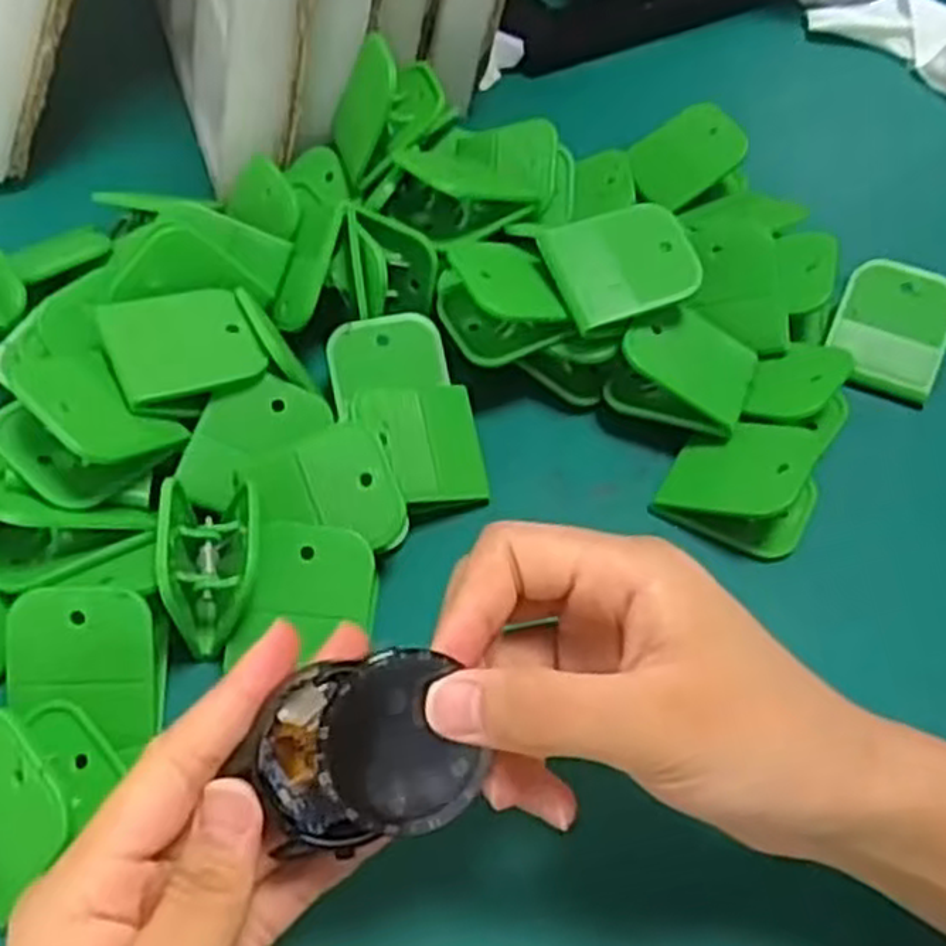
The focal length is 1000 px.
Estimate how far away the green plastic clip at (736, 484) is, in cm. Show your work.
Endpoints: (652, 499), (816, 498)
True size ≈ 6.3 cm
Size in the image = √((816 − 652)² + (499 − 498)²) = 164 px
Distance = focal length × true size ÷ size in the image = 1000 × 6.3 ÷ 164 = 38.4 cm
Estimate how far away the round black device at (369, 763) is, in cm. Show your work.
Endpoints: (221, 767), (490, 767)
True size ≈ 6.5 cm
Size in the image = 490 − 221 = 269 px
Distance = focal length × true size ÷ size in the image = 1000 × 6.5 ÷ 269 = 24.2 cm
